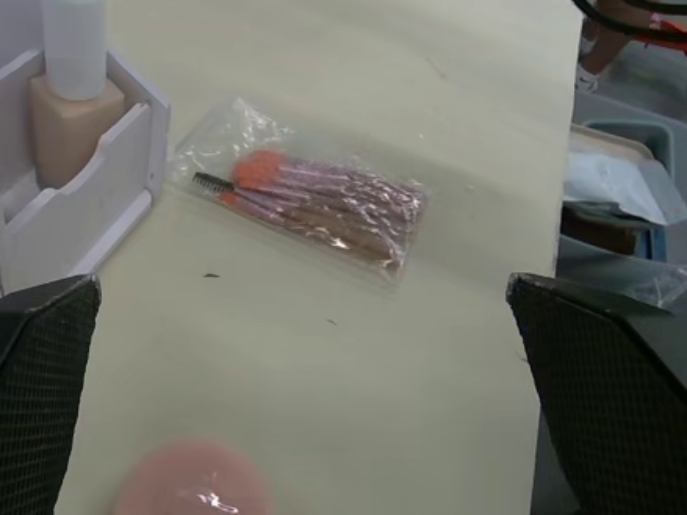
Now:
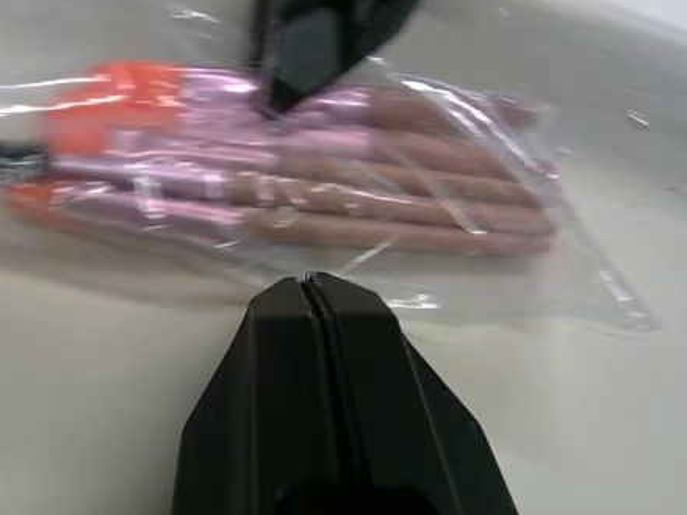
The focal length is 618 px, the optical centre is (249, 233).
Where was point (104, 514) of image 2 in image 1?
[248, 266]
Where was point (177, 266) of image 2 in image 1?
[270, 208]
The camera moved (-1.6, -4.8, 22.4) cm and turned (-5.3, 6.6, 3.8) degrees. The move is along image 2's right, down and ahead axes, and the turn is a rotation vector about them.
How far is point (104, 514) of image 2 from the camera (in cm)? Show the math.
Same point in image 1: (248, 266)
Lens distortion: small
Without the rotation = (248, 266) rotated by (5.3, -6.6, -3.8) degrees = (177, 211)
Shift in y = 211 - 514 = -303 px
Pixels from centre = 211 - 233 = -22 px
Depth = (focal length * move down - pixels from centre * move ahead) / shift = (618 * (-4.8) - (-22) * 22.4) / (-303) = (-2966.4 - (-492.8)) / (-303) = -2473.6 / (-303) = 8.2 cm
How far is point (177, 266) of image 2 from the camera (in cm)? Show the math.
Same point in image 1: (270, 208)
Lens distortion: small
Without the rotation = (270, 208) rotated by (5.3, -6.6, -3.8) degrees = (195, 151)
Shift in y = 151 - 266 = -115 px
Pixels from centre = 151 - 233 = -82 px
Depth = (focal length * move down - pixels from centre * move ahead) / shift = (618 * (-4.8) - (-82) * 22.4) / (-115) = (-2966.4 - (-1836.8)) / (-115) = -1129.6 / (-115) = 9.8 cm
